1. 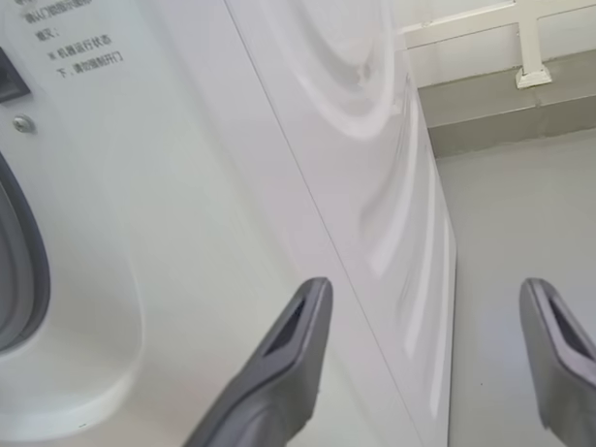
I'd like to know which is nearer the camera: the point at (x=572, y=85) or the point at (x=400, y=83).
the point at (x=400, y=83)
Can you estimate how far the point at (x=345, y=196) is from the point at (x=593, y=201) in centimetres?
about 62.4 cm
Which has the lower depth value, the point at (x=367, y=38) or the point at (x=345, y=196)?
the point at (x=345, y=196)
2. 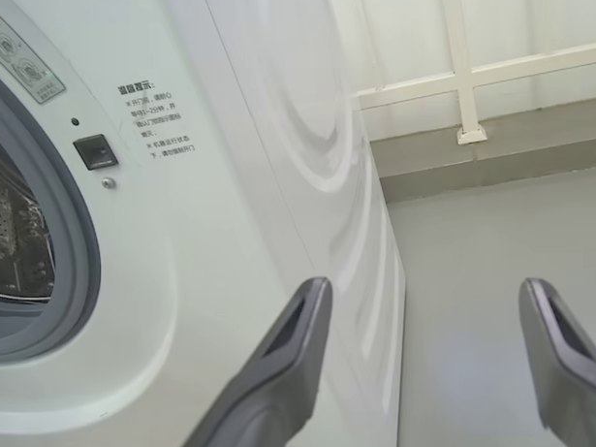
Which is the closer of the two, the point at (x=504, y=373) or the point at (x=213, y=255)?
the point at (x=213, y=255)
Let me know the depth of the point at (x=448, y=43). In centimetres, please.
about 119.3 cm
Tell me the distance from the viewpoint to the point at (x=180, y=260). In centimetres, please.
about 37.7 cm
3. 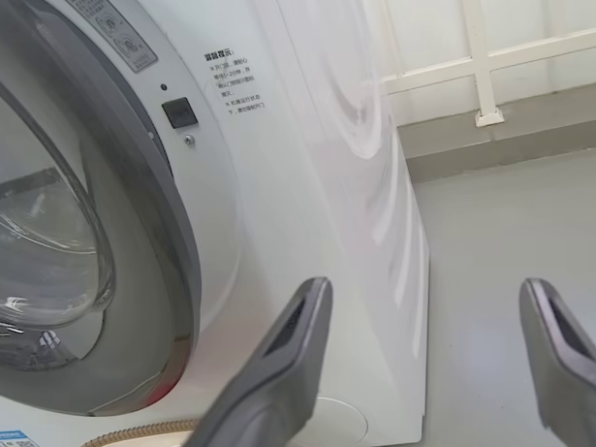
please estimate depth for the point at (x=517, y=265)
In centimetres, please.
about 83.1 cm
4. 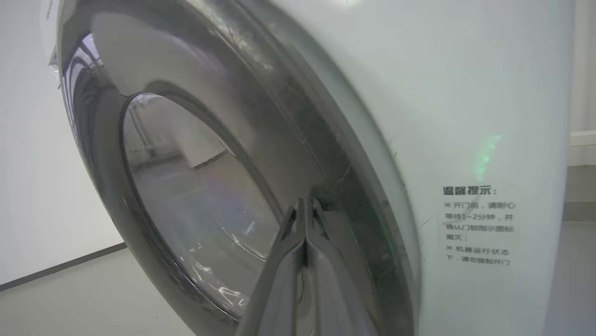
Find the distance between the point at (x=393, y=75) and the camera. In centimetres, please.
about 11.5 cm
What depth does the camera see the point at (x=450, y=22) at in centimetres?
about 9.3 cm
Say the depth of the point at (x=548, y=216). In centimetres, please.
about 10.2 cm
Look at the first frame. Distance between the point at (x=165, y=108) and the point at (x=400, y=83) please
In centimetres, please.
about 40.3 cm
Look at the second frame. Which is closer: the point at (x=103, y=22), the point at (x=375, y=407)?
the point at (x=103, y=22)
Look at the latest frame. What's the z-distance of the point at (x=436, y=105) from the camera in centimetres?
about 11.0 cm
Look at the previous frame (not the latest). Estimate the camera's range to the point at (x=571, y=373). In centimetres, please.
about 6.9 cm
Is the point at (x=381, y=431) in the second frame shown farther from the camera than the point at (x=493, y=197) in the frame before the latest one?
no
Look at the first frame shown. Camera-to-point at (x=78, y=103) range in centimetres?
about 21.7 cm
